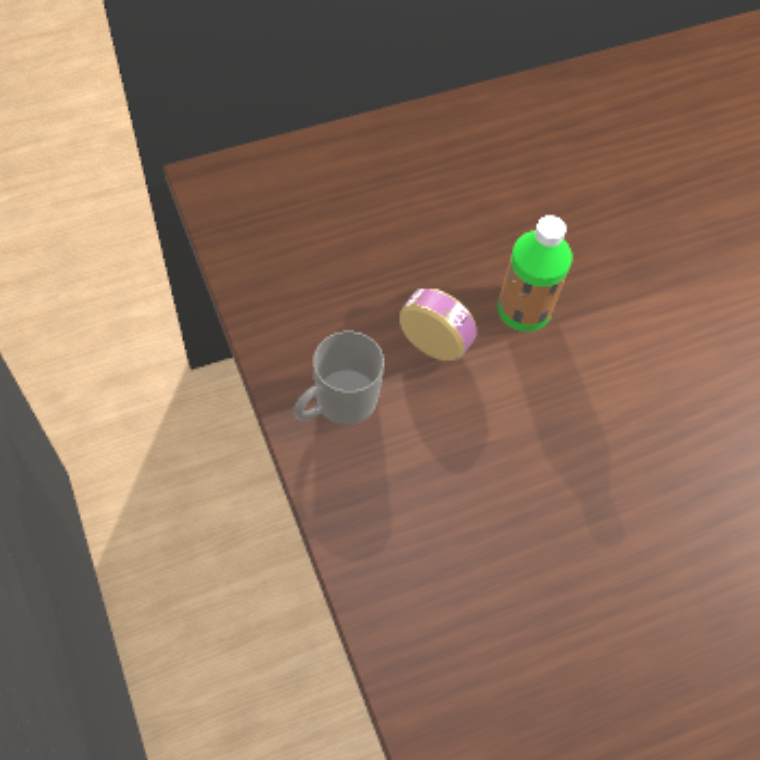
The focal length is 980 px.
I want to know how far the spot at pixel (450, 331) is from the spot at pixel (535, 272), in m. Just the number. 0.110
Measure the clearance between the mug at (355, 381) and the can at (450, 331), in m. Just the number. 0.061
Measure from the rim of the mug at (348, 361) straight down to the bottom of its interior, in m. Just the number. 0.075
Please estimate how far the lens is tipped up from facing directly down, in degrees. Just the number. 30
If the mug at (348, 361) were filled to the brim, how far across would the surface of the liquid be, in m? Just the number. 0.071
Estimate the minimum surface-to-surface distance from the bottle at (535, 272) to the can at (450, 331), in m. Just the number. 0.058
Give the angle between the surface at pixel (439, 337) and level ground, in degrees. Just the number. 89
